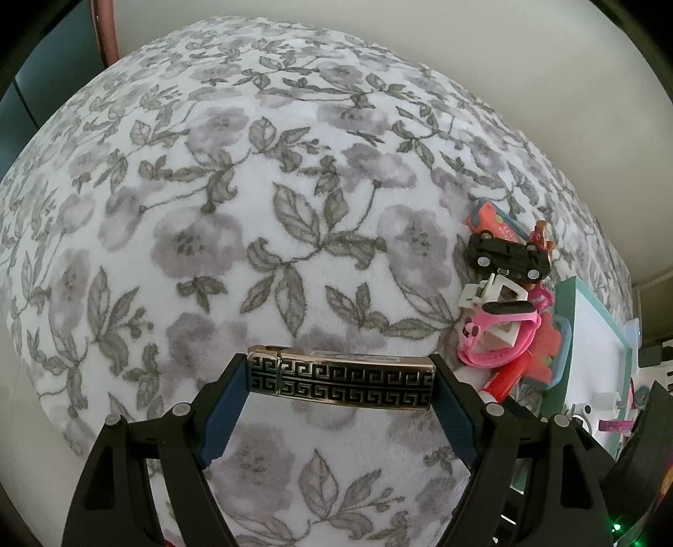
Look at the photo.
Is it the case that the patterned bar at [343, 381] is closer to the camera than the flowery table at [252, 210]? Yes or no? yes
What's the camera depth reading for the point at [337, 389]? The depth is 97 mm.
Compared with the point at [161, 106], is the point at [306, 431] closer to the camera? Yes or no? yes
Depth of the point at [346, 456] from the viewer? It's 136 mm away.
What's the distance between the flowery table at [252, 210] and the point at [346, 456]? roughly 175 mm
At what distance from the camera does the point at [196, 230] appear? Its depth is about 158 mm.
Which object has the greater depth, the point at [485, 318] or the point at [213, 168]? Probably the point at [213, 168].
